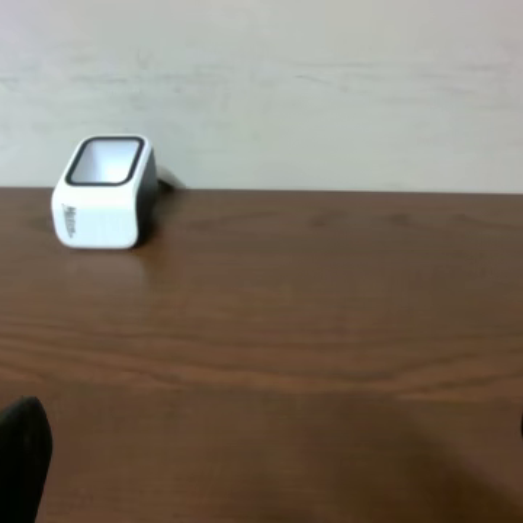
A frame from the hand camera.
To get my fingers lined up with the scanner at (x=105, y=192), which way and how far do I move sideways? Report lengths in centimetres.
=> Left: 16.8 centimetres.
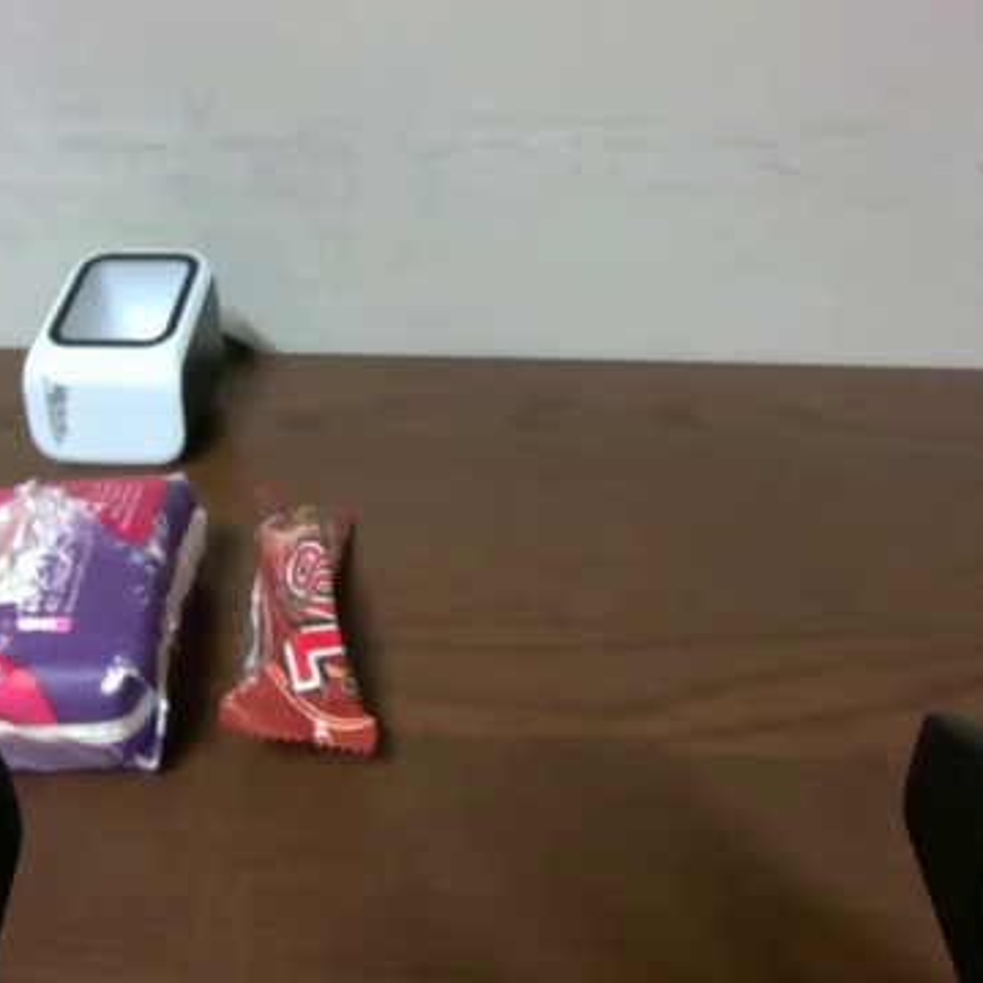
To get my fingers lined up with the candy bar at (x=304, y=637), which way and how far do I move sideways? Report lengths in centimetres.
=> Left: 5.0 centimetres.
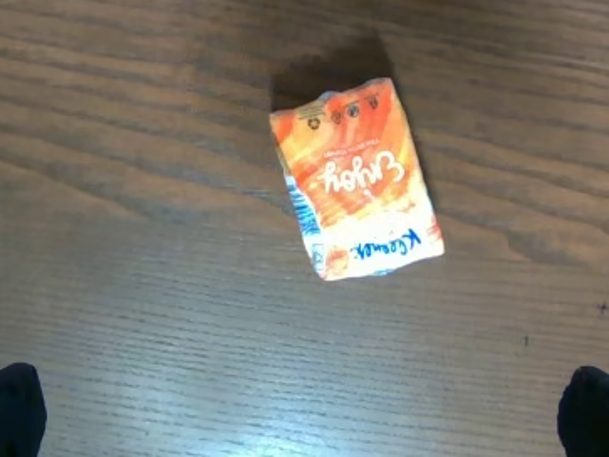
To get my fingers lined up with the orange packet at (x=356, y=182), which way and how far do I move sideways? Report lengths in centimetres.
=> Right: 2.2 centimetres.
